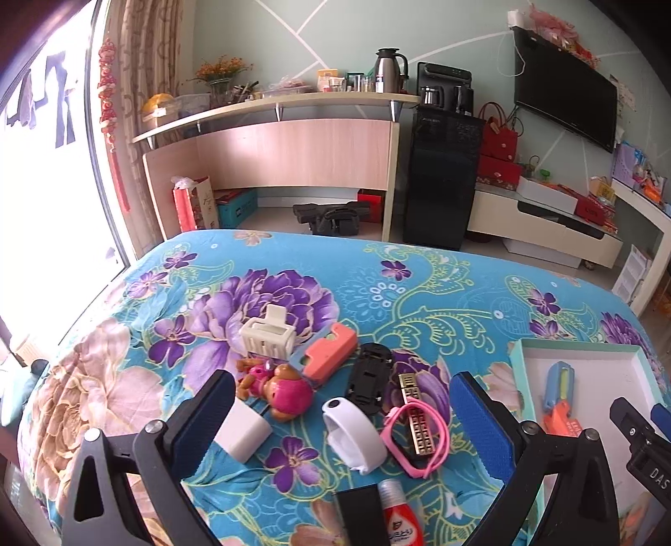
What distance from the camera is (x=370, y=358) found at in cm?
23.4

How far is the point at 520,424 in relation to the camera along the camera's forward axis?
0.210 feet

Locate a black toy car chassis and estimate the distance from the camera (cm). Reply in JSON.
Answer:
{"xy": [368, 374], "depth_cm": 21.7}

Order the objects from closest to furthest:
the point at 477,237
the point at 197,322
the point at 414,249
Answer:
the point at 197,322 → the point at 414,249 → the point at 477,237

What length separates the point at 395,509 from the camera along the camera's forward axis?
0.130 metres

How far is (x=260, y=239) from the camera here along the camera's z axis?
43.9 cm

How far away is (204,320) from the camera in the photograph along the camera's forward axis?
0.937ft

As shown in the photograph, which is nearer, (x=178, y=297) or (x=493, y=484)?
(x=493, y=484)

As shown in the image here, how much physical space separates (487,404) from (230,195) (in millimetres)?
1656

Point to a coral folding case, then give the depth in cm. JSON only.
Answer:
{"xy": [329, 354], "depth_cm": 23.5}

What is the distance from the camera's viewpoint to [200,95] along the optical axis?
101.5cm

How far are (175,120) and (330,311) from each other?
56.52 inches

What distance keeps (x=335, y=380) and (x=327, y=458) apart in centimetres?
7.7

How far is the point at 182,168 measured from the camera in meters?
1.180

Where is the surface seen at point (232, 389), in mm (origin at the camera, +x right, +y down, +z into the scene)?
(-48, 41, 102)

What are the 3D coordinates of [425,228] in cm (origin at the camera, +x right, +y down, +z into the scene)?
(43.1, -34.3, 123.1)

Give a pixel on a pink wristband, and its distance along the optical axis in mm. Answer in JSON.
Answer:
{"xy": [415, 436], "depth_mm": 175}

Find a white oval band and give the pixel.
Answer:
[354,432]

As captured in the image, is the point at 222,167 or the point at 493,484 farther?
the point at 222,167

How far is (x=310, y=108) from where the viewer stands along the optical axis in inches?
48.78

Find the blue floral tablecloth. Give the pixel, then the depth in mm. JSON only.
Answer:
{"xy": [419, 294], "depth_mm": 323}

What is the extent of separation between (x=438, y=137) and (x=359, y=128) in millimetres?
416
